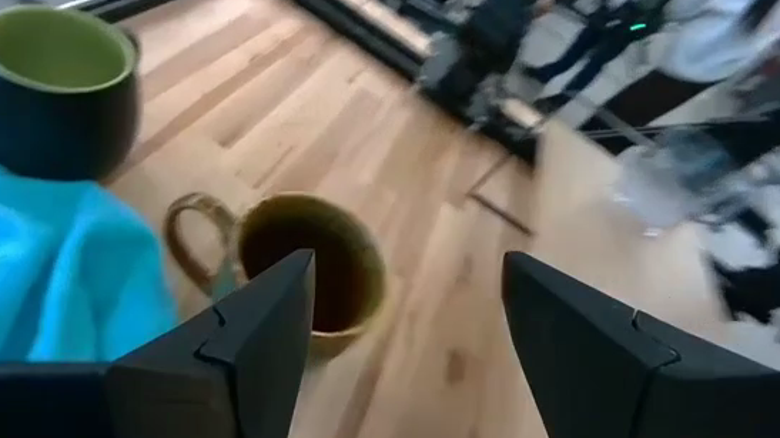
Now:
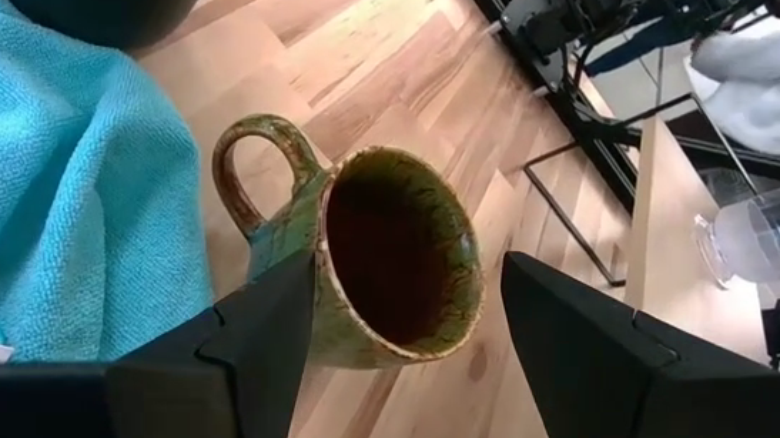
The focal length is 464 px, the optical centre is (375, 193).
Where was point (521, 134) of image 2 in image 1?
[462, 167]
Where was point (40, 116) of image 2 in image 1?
[32, 239]
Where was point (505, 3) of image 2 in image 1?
[420, 65]
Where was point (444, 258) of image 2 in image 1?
[359, 267]
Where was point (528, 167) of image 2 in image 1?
[474, 192]
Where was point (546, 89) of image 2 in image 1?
[478, 124]
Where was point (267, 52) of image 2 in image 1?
[211, 156]
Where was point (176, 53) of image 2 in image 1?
[137, 174]
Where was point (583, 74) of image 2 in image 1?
[510, 103]
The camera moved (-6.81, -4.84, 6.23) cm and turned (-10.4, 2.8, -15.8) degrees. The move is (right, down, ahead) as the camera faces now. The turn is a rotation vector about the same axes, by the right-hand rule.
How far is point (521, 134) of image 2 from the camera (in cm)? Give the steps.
Match in image 1: (462, 167)
Lens distortion: small
With the camera's turn undone = (462, 167) rotated by (10.4, -2.8, 15.8) degrees = (456, 105)
Disparity in x = 456 - 521 = -65 px
Pixels from centre = 456 - 375 = 81 px
Depth = (focal length * move right - pixels from centre * move ahead) / disparity = (464 * (-6.81) - 81 * 6.23) / (-65) = (-3159.84 - 504.63) / (-65) = -3664.47 / (-65) = 56.4 cm
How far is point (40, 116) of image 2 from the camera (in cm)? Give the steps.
Match in image 1: (32, 239)
Lens distortion: small
With the camera's turn undone = (32, 239) rotated by (10.4, -2.8, 15.8) degrees = (2, 52)
Disparity in y = 52 - 116 = -64 px
Pixels from centre = 52 - 193 = -141 px
Depth = (focal length * move down - pixels from centre * move ahead) / disparity = (464 * (-4.84) - (-141) * 6.23) / (-64) = (-2245.76 - (-878.43)) / (-64) = -1367.33 / (-64) = 21.4 cm
